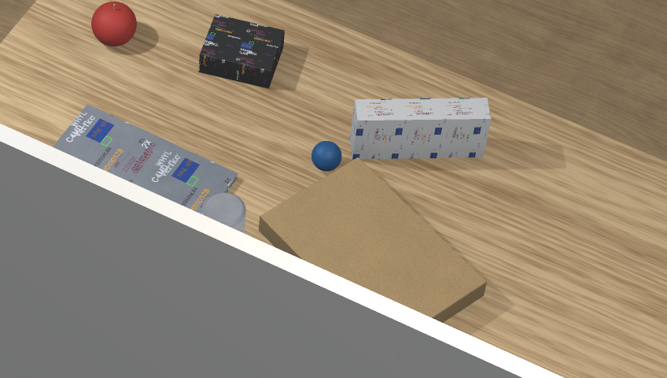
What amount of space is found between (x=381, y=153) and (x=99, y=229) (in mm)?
685

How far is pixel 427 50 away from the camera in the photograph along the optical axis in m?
4.055

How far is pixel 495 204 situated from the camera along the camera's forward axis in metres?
2.821

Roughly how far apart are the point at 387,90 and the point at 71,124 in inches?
16.87

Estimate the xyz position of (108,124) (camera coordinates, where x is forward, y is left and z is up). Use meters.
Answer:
(2.840, 0.295, 0.084)

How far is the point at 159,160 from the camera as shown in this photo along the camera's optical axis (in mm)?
2809

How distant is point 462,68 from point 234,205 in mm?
1483

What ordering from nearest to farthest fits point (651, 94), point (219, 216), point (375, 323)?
1. point (375, 323)
2. point (219, 216)
3. point (651, 94)

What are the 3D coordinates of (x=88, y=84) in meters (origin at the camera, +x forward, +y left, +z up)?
(2.893, 0.327, 0.139)

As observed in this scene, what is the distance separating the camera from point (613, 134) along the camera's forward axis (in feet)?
12.998

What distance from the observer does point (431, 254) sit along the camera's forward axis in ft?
8.931

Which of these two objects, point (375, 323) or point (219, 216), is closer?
point (375, 323)

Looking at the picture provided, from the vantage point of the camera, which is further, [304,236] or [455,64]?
[455,64]

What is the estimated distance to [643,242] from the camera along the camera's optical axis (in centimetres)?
280.1

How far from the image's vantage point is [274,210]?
108.11 inches

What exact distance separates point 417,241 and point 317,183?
0.153 meters

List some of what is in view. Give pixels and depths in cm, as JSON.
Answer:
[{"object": "ball", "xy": [326, 156], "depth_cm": 280.4}]

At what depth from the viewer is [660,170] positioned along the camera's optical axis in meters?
2.880
